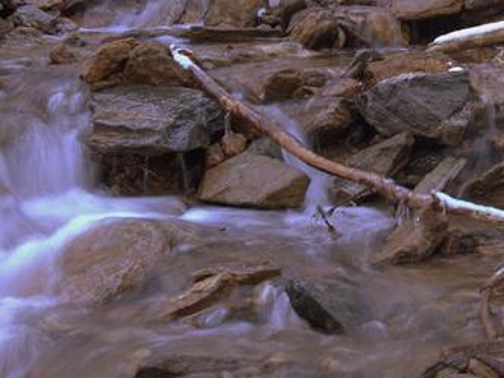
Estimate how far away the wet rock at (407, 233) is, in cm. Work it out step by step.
Opposite edges: (434, 205), (385, 265)
Real size ≈ 36.9 cm
Size in pixels = √((434 − 385)² + (265 − 205)²) = 77 px
Focal length ≈ 980 px
Depth = focal length × real size ÷ size in pixels = 980 × 36.9 ÷ 77 = 469.6 cm
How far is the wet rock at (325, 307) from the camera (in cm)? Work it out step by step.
Opposite edges: (286, 294), (364, 321)
Real size ≈ 35.0 cm
Size in pixels = √((364 − 286)² + (321 − 294)²) = 83 px
Depth = focal length × real size ÷ size in pixels = 980 × 35.0 ÷ 83 = 413.3 cm
